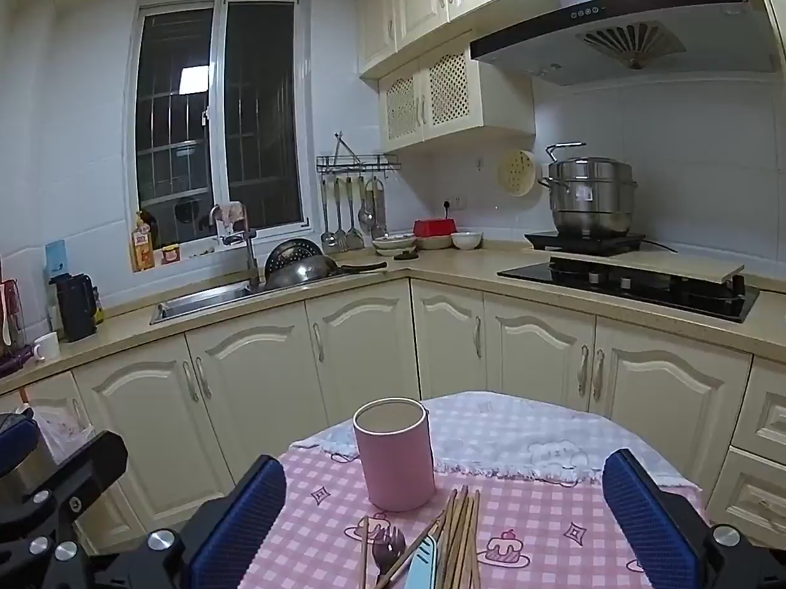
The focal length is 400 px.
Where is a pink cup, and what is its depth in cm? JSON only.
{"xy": [395, 450], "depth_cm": 39.4}
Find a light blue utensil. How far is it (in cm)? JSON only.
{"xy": [419, 588], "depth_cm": 30.7}
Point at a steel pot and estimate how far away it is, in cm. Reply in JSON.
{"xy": [589, 191], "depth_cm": 105.1}
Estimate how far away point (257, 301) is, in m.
1.170
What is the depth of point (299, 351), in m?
1.306
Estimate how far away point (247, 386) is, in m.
1.205
